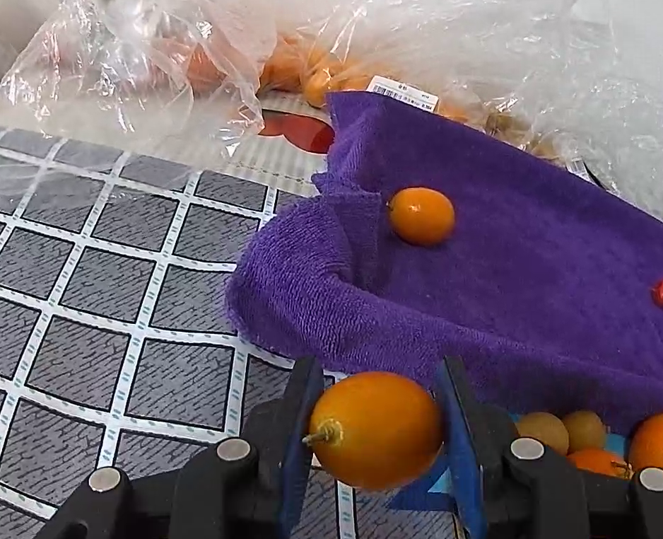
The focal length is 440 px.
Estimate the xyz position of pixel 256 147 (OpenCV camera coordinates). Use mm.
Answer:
(-50, -80, 278)

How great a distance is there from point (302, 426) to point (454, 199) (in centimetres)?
22.8

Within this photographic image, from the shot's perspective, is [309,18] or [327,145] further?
[309,18]

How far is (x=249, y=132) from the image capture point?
8.40 inches

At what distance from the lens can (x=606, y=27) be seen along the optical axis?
0.34 m

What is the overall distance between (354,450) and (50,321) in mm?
133

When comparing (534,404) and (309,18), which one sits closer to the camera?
(534,404)

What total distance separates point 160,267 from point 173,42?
0.16 m

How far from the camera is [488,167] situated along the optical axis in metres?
0.30

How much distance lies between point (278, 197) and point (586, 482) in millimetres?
199

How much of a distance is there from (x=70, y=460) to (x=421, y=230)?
0.633ft

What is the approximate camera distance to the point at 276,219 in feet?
0.54

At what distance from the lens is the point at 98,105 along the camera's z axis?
0.715 feet

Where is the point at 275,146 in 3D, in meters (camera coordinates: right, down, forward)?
(-0.039, -0.083, 0.286)

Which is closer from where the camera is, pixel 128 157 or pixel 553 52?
pixel 128 157

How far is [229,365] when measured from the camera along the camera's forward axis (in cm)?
15.5

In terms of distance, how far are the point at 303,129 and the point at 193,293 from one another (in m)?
0.18

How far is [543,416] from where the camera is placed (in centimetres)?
15.6

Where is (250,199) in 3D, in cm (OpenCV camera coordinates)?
(-4.3, -3.6, 22.3)

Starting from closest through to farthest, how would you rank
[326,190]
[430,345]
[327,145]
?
[430,345]
[326,190]
[327,145]

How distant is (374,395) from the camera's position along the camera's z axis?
9.7 cm

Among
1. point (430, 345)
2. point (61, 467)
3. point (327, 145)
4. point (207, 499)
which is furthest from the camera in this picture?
point (327, 145)

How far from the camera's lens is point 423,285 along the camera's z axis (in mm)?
216
